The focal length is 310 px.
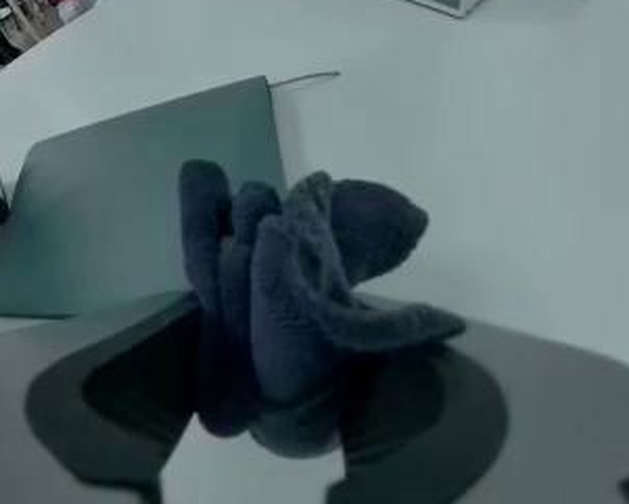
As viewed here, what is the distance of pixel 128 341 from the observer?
0.242ft

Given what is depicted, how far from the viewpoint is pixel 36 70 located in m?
0.279

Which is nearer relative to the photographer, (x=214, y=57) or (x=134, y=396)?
(x=134, y=396)

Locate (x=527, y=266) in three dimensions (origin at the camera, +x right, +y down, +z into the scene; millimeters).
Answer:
(99, 12, 142)

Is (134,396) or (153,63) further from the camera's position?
(153,63)

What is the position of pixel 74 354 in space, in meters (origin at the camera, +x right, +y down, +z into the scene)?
(-0.052, 0.027, 0.063)

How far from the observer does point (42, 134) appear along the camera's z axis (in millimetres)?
220

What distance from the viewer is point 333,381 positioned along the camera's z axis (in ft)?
0.315

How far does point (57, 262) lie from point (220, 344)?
0.131 meters

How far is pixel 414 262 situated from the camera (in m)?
0.151

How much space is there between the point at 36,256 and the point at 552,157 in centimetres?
31.1

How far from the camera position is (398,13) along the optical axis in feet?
0.705

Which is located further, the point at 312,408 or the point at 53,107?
the point at 53,107

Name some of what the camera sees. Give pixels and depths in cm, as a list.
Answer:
- bunched dark blue cloth [297,279]: 8.9 cm
- notebook [143,195]: 16.5 cm

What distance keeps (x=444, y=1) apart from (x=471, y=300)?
0.736 feet

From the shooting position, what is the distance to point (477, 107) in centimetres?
17.4

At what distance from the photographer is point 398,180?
6.51 inches

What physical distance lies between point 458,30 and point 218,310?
25.6 centimetres
